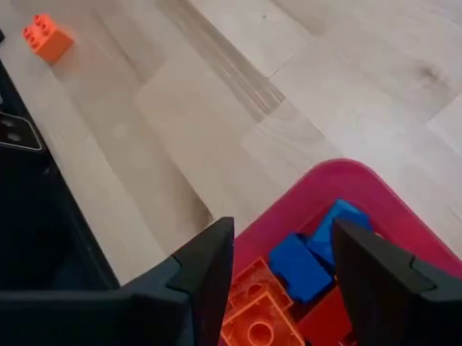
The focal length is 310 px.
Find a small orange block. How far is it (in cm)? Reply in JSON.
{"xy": [49, 41], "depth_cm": 28.8}
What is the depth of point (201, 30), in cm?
25.3
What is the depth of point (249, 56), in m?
0.234
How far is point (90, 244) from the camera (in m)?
0.249
